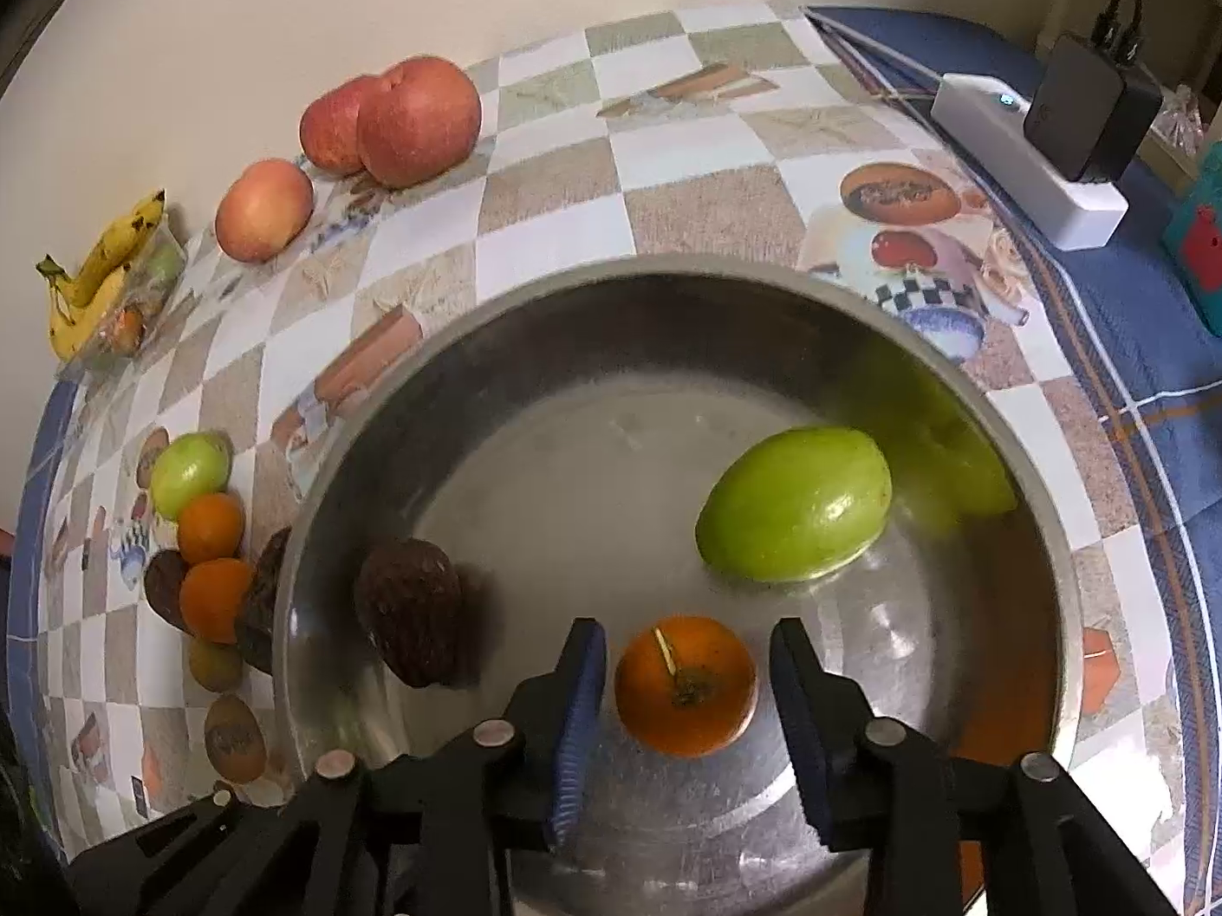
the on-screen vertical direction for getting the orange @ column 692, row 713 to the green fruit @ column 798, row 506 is up
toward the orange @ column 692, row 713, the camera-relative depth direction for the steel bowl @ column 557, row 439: closer
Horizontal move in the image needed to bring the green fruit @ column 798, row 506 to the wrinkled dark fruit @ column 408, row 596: left.
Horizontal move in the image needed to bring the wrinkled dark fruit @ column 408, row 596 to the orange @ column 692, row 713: right.
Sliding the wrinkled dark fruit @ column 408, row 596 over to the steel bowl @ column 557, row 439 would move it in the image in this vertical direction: up.
